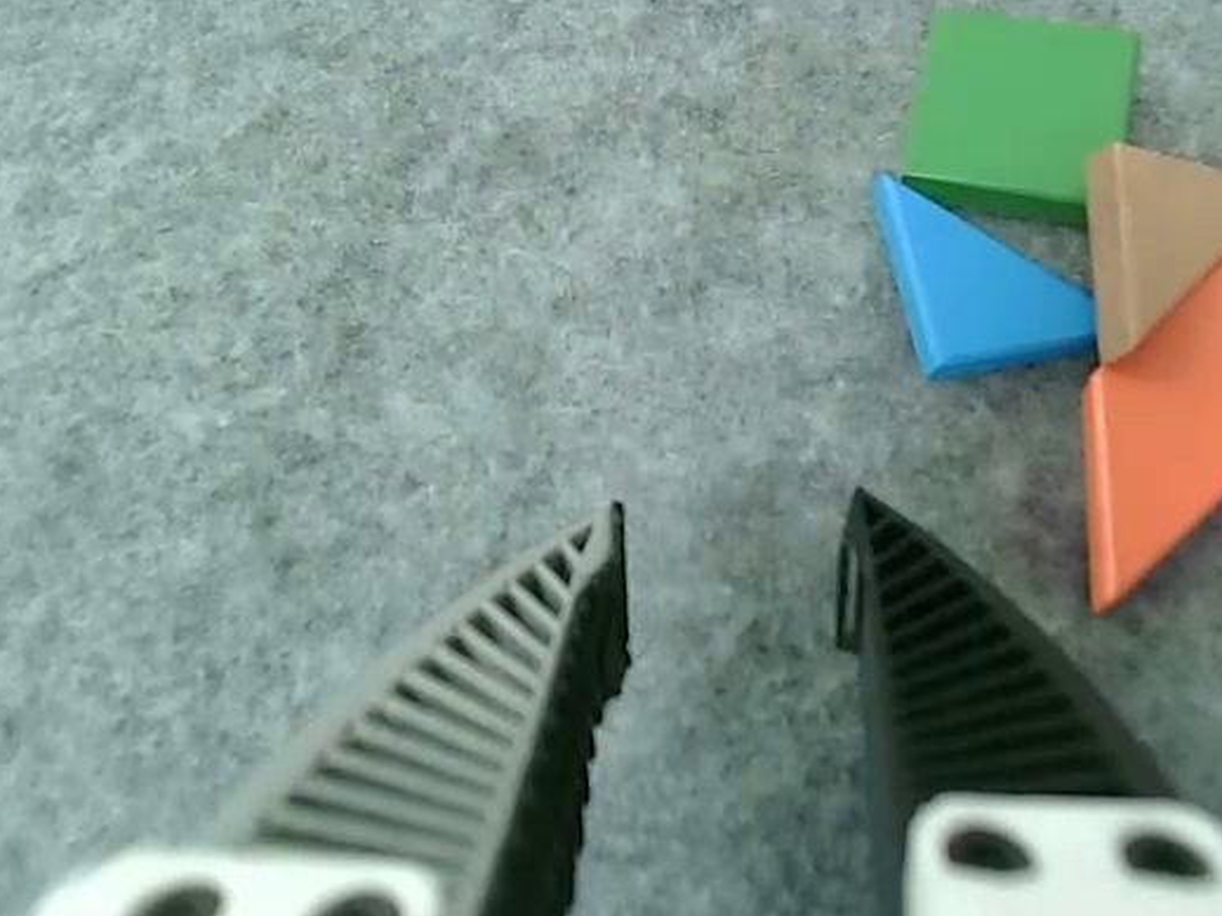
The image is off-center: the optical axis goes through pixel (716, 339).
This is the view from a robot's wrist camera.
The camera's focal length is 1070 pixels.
### Locate the green square in 3D relative to the camera. Output x, y, z in inches, where the axes are x right, y up, z backward.
(1.9, 1.5, -6.7)

### Could you estimate the x, y, z coordinates of the orange parallelogram relative to the camera? I'd like them in inches, and the axes are x right, y up, z backward.
(2.5, -0.4, -5.7)

